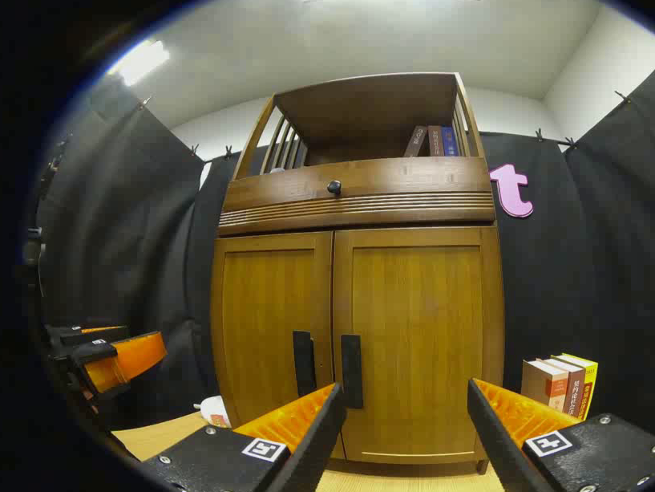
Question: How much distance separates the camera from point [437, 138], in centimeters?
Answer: 67.7cm.

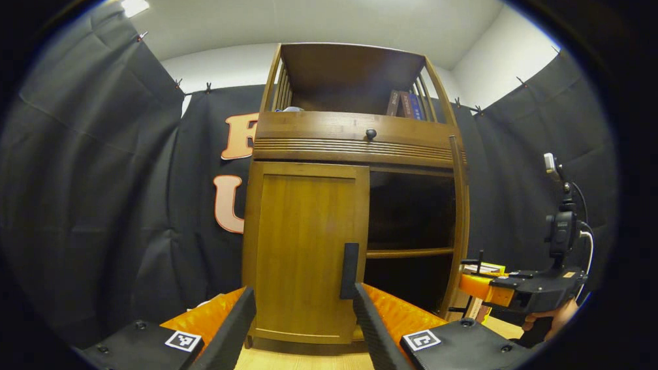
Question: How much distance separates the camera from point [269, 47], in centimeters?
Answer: 179.1cm.

